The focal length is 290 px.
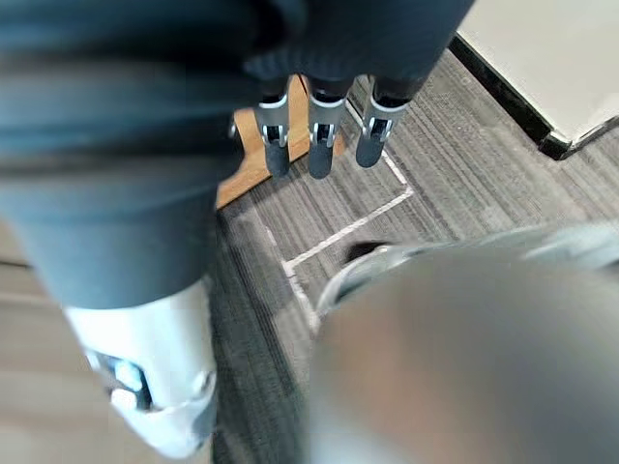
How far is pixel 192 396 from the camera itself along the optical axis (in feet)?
0.292

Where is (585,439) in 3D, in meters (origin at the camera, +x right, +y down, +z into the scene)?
(0.080, 0.055, 0.079)

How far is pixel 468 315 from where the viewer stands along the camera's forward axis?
0.478 feet

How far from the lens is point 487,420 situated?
95 mm

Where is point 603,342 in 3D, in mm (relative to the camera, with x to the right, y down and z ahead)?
(112, 37, 106)

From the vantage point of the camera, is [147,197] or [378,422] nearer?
[147,197]

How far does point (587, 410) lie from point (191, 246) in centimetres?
12.3

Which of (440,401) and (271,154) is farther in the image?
(271,154)

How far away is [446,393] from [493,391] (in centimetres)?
1.9

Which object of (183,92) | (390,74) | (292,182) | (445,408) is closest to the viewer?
(183,92)

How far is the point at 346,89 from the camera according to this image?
4.97 inches

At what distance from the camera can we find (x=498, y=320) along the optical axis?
13.0 centimetres

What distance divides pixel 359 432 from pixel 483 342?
0.071 m

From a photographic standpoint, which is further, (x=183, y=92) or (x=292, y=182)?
(x=292, y=182)

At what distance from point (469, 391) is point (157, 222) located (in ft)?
0.394

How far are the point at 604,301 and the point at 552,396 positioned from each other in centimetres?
6.5

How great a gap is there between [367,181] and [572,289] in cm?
42.7

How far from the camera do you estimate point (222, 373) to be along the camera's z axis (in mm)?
519

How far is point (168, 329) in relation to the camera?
7.1 cm

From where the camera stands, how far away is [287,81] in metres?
0.127

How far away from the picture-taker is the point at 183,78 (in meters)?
0.046

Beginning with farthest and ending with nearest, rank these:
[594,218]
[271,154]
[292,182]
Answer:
[292,182] → [594,218] → [271,154]

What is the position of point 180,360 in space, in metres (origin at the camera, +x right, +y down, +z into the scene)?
(-0.032, 0.031, 0.078)
